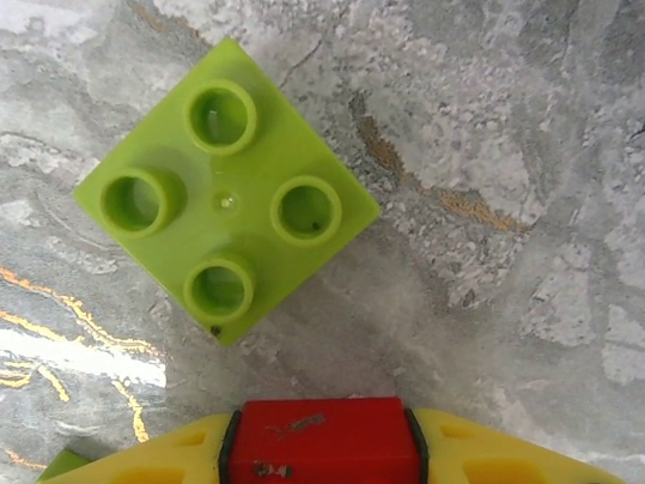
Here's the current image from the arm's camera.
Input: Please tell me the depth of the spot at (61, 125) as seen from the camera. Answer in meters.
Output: 0.082 meters, roughly.
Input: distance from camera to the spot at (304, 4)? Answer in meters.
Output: About 0.078 meters.
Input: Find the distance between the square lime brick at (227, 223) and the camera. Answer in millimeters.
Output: Roughly 66 millimeters.
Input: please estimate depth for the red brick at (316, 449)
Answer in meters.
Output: 0.077 meters or so.
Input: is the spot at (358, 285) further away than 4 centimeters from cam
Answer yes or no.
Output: Yes
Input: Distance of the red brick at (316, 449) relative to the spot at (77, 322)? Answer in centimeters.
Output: Close to 5.2 centimeters.
